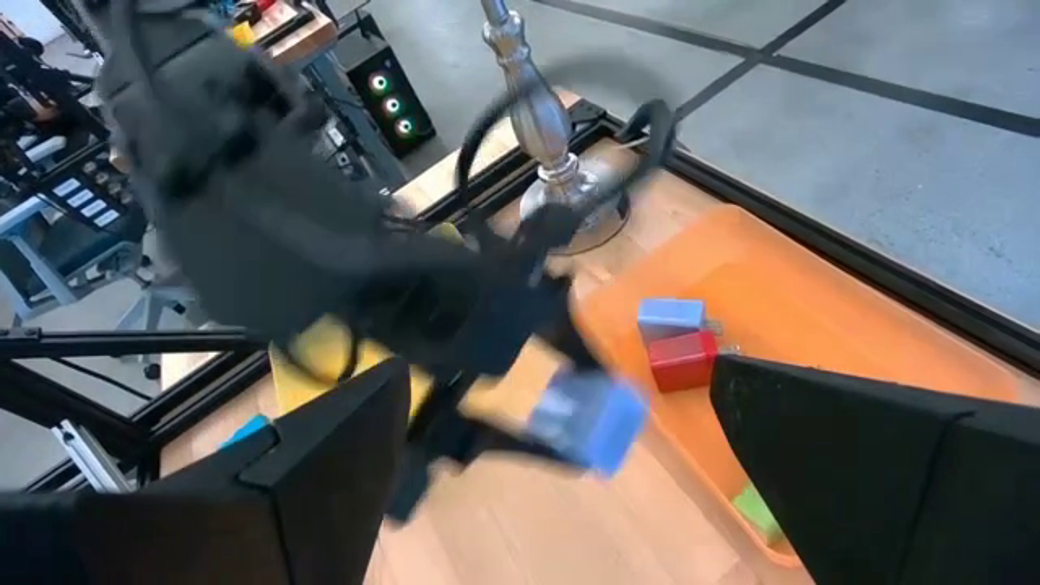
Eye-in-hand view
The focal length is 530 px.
| true distance the lavender block seen at (x=670, y=317) to the red block seen at (x=683, y=358) | 4 centimeters |
| grip width for the red block seen at (x=683, y=358) | 5 centimeters |
| camera-to-red block seen at (x=683, y=358) distance | 43 centimeters |
